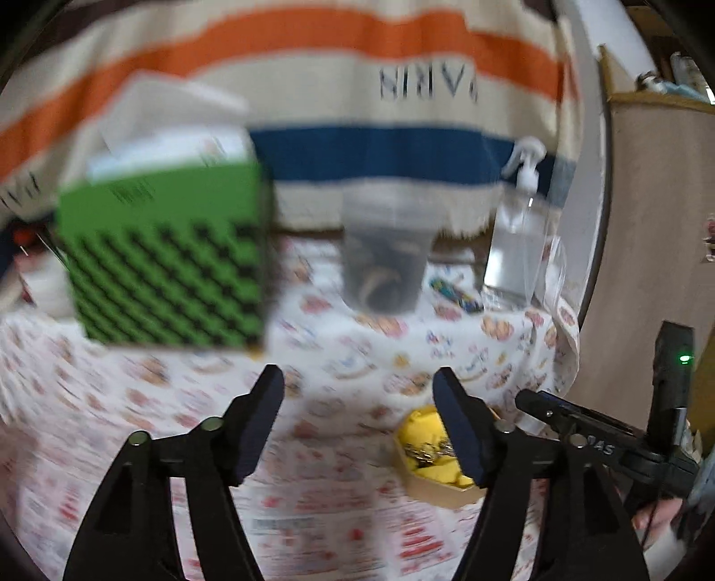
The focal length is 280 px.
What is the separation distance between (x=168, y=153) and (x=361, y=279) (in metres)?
0.192

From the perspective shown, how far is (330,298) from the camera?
273 mm

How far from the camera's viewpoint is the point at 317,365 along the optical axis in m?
0.234

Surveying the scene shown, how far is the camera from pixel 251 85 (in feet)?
0.607

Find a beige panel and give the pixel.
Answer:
[648,246]

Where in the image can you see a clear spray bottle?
[514, 241]

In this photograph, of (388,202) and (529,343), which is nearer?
(388,202)

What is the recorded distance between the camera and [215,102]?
143mm

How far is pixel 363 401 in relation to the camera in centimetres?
26.7

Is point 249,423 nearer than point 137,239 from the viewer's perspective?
Yes

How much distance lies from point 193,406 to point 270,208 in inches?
8.56

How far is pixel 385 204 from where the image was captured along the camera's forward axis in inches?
8.04

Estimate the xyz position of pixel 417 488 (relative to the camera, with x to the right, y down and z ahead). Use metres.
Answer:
(0.056, 0.174, 0.203)

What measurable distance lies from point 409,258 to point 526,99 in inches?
9.82

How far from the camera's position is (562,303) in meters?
0.308

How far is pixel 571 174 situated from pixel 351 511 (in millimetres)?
423

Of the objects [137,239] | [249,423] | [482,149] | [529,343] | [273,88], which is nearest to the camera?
[249,423]

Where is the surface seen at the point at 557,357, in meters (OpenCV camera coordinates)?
(0.304, 0.090, 0.326)

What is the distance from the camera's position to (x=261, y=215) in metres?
0.160
